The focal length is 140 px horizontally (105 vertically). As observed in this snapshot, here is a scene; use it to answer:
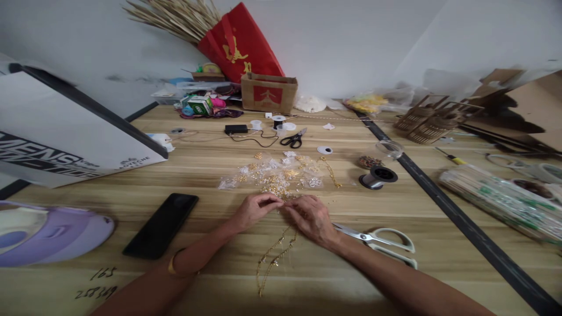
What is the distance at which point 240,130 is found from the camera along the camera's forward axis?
1.855 feet

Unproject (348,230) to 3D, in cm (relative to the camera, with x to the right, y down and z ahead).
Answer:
(16.6, 21.2, 31.1)

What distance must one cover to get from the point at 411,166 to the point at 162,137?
924 millimetres

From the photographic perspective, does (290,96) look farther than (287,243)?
Yes

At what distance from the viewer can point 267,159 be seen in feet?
1.569

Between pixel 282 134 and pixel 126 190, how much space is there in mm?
559

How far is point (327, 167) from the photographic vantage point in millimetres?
456

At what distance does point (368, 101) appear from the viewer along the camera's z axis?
2.486 feet

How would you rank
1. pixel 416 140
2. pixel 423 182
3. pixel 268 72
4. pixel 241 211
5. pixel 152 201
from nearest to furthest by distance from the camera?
1. pixel 241 211
2. pixel 152 201
3. pixel 423 182
4. pixel 416 140
5. pixel 268 72

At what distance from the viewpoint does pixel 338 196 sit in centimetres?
37.9

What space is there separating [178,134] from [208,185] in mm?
378

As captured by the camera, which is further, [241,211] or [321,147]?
[321,147]

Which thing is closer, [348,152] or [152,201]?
[152,201]

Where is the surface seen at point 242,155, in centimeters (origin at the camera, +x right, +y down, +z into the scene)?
(-11.8, -2.5, 48.8)

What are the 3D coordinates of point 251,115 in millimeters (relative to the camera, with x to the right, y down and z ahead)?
(-128, -315, 713)

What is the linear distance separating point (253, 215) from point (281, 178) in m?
0.171

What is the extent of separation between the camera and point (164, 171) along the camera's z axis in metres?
0.432

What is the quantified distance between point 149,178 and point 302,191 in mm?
459

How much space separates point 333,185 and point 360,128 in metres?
0.453

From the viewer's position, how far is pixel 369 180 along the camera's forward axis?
0.407 m

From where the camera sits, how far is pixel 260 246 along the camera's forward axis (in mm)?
287

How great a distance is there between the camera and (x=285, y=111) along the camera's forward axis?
721mm

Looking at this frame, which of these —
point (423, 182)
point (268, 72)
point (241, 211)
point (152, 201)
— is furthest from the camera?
point (268, 72)
